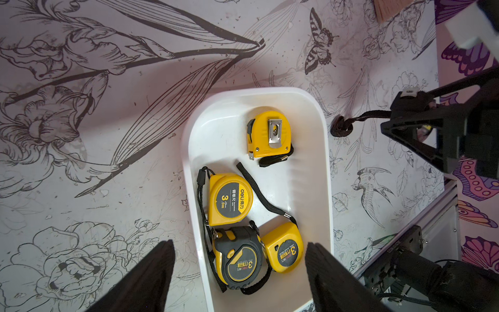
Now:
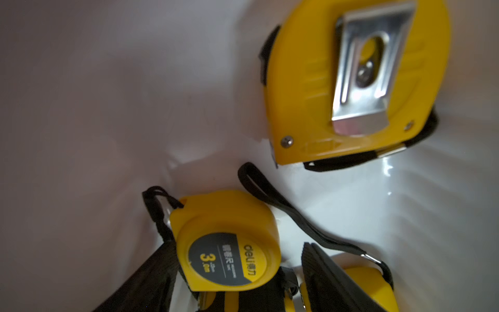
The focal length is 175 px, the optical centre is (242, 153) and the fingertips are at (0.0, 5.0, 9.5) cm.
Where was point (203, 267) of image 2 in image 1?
[221, 205]
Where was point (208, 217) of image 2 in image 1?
[229, 177]
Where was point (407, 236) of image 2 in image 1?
[296, 196]
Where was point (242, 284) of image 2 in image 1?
[237, 215]
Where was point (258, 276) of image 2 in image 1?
[244, 209]
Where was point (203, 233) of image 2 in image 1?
[227, 183]
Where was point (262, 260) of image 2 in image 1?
[247, 198]
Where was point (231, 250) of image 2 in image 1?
[235, 192]
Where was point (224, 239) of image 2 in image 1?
[233, 186]
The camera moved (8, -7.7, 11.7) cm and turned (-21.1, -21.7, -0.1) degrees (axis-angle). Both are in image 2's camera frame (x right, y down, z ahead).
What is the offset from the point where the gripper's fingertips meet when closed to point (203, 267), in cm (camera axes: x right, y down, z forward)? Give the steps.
In image 1: (221, 205)
Lens distortion: small
With the camera's turn undone = (221, 205) rotated by (21.1, 21.7, 0.1) degrees = (289, 139)
Disparity in y = 139 - 267 = -128 px
Pixels from centre = 139 - 153 = -14 px
Depth = (focal length * move down - pixels from centre * move ahead) / disparity = (175 * (-7.7) - (-14) * 11.7) / (-128) = (-1347.5 - (-163.8)) / (-128) = -1183.7 / (-128) = 9.2 cm
Right of the camera ~ -2.1 cm
Down from the camera ~ 5.6 cm
From the fingertips = (right, down, depth) - fingertips = (-2.1, 5.6, 9.2) - (0.0, 5.0, 9.5) = (-2.1, 0.6, -0.3) cm
Between the fingers? maybe
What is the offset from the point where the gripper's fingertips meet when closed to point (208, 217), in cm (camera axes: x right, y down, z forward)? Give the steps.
In image 1: (229, 177)
Lens distortion: small
With the camera's turn undone = (229, 177) rotated by (21.1, 21.7, 0.1) degrees = (298, 110)
Disparity in y = 110 - 217 = -107 px
Pixels from centre = 110 - 153 = -43 px
Depth = (focal length * move down - pixels from centre * move ahead) / disparity = (175 * (-7.7) - (-43) * 11.7) / (-107) = (-1347.5 - (-503.1)) / (-107) = -844.4 / (-107) = 7.9 cm
Right of the camera ~ -1.5 cm
Down from the camera ~ 2.7 cm
From the fingertips = (right, down, depth) - fingertips = (-1.5, 2.7, 7.9) - (0.0, 5.0, 9.5) = (-1.5, -2.3, -1.6) cm
Between the fingers? no
